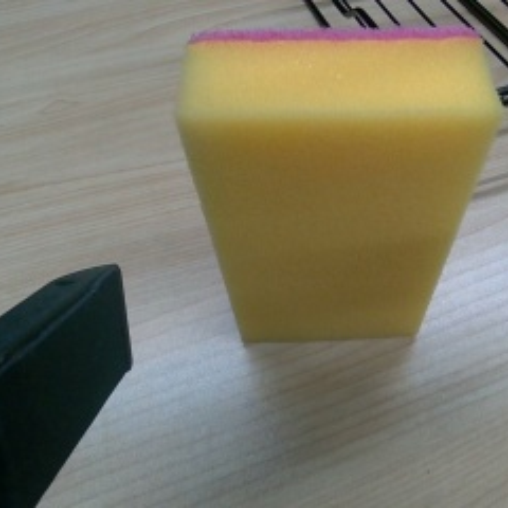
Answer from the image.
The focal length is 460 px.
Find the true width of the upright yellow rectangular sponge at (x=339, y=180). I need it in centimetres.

Approximately 6.7 centimetres.

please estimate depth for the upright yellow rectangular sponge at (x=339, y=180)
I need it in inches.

4.3 inches, roughly.

